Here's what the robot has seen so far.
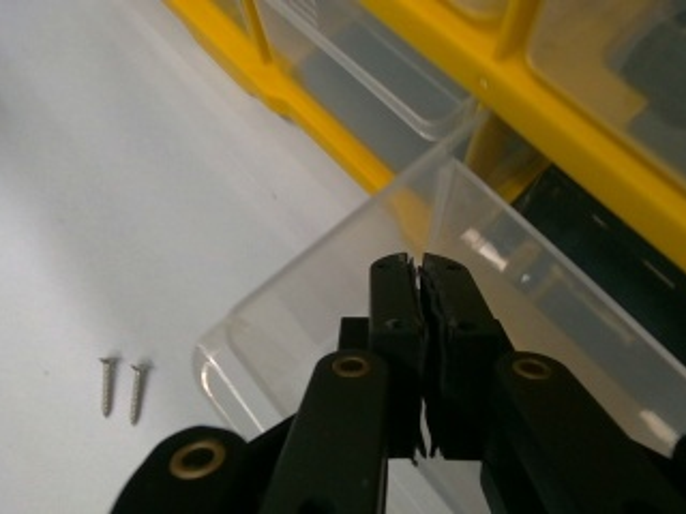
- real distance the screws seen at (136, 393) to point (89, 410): 0.02 m
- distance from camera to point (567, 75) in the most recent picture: 0.09 m
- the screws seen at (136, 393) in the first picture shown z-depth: 0.20 m
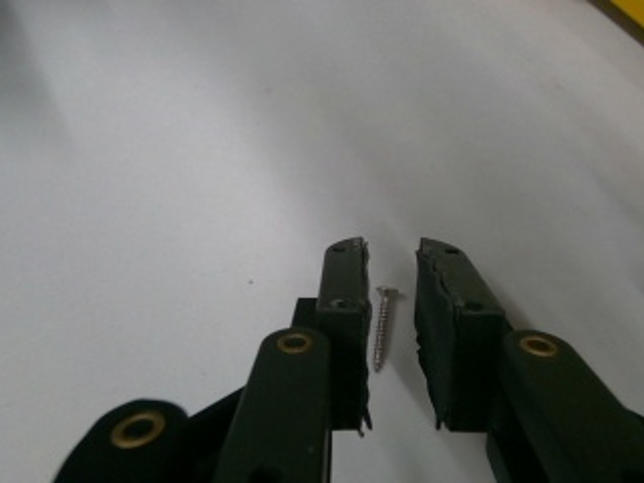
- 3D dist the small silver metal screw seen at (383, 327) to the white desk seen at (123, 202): 0.10 m
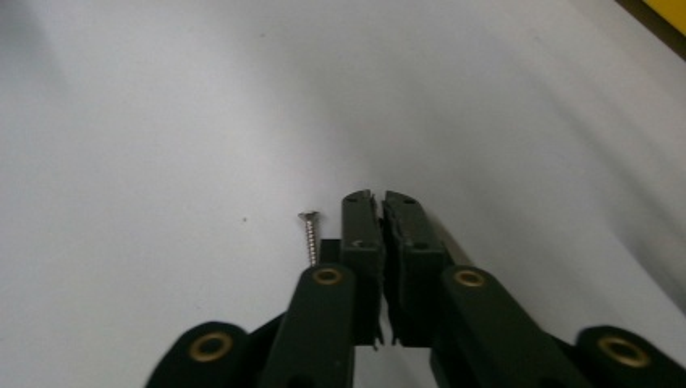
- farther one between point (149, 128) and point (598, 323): point (149, 128)
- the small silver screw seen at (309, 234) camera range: 0.11 m
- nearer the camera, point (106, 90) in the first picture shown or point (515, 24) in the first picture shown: point (515, 24) in the first picture shown
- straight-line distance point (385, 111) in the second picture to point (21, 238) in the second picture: 0.14 m
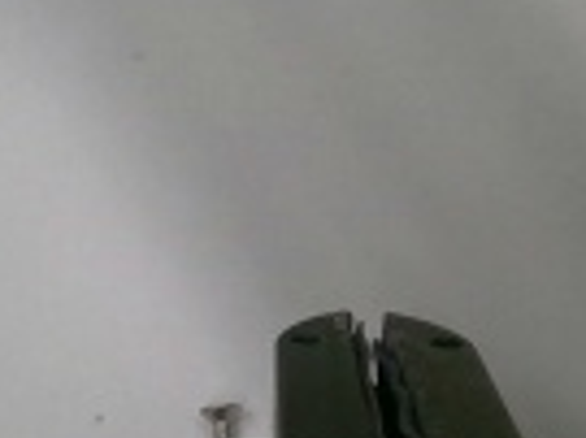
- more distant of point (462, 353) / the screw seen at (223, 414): the screw seen at (223, 414)
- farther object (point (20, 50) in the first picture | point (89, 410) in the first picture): point (20, 50) in the first picture
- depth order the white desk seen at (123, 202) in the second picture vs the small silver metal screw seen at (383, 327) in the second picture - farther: the white desk
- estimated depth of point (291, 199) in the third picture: 0.12 m
